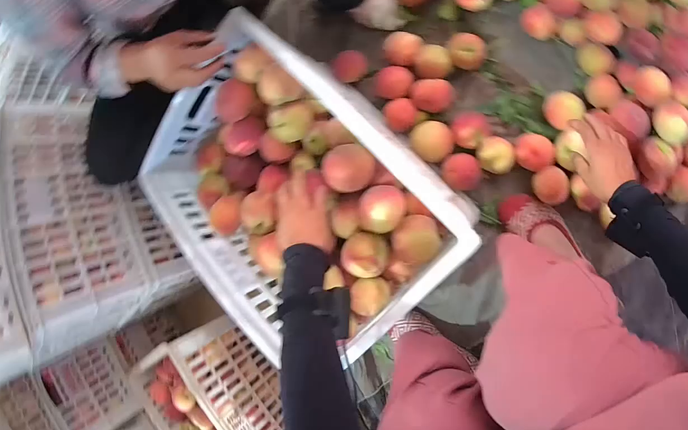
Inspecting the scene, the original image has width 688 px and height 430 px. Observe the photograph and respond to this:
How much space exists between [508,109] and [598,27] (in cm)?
24.1

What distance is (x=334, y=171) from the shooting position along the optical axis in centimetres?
48.3

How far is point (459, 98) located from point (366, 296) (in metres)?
0.406

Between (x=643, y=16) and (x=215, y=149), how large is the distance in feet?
2.650

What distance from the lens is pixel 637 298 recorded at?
1.552ft

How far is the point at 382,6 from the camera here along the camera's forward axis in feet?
2.020

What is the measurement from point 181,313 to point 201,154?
609 mm

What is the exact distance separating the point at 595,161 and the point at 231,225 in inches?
24.24

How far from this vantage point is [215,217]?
61.8cm

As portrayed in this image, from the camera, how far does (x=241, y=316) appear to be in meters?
0.498

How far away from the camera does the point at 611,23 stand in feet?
1.248

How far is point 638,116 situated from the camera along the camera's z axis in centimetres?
37.6

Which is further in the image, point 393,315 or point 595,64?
point 595,64

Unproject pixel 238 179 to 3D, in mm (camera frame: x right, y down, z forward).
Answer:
(-199, -67, 618)

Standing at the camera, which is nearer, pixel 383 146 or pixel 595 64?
pixel 383 146

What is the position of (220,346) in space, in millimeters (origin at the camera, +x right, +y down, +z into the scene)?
(-307, 299, 742)

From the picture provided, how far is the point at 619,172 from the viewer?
0.335 m

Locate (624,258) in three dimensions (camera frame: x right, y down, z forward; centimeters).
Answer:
(51.9, 7.5, 48.3)

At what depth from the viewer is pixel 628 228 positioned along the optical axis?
31.7 centimetres

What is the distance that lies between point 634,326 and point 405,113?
633 millimetres
